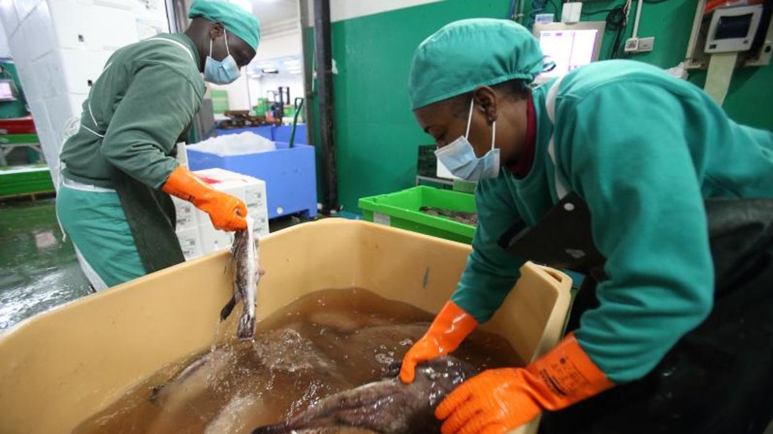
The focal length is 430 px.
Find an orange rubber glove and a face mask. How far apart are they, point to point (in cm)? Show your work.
Orange rubber glove: pixel (522, 391), depth: about 71.0 cm
Face mask: pixel (467, 156), depth: about 77.7 cm
Difference across the image: about 40.7 cm
Depth difference = 77.7 - 71.0 = 6.7 cm
Total distance = sqrt(difference across the image^2 + depth difference^2) = sqrt(40.7^2 + 6.7^2) = 41.2 cm
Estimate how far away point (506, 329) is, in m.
1.198
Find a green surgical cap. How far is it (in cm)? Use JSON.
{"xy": [471, 59], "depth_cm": 70.6}
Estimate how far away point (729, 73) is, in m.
1.549
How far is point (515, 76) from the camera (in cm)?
72.2
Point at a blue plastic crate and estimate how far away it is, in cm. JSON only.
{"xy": [276, 175], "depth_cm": 252.0}
